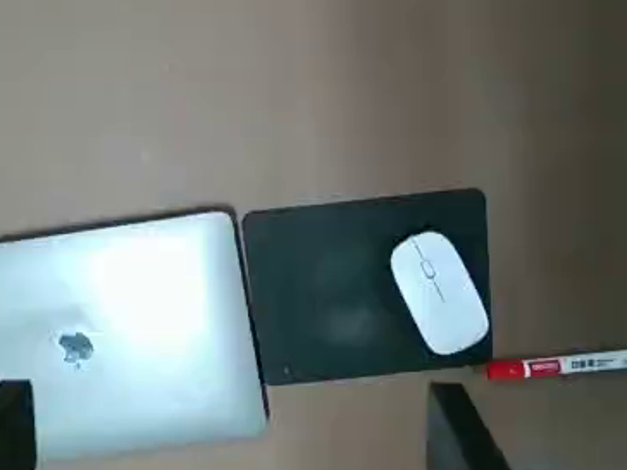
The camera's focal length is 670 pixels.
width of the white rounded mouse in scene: 0.058 metres
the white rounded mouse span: 0.111 metres
